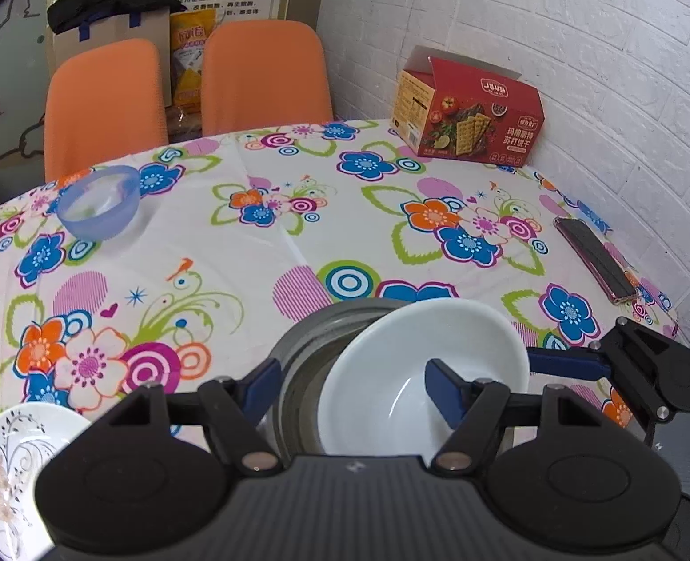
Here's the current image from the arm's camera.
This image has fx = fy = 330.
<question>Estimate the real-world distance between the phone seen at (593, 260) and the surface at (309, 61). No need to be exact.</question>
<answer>86 cm</answer>
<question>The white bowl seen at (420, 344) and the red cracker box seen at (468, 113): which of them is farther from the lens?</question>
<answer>the red cracker box</answer>
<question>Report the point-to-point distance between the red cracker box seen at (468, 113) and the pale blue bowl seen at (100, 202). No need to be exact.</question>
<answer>51 cm</answer>
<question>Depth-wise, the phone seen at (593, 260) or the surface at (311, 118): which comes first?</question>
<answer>the phone seen at (593, 260)</answer>
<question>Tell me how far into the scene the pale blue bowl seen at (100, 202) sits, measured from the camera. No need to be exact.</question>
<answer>31 cm</answer>
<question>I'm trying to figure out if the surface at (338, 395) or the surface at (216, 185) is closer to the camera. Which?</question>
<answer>the surface at (338, 395)</answer>
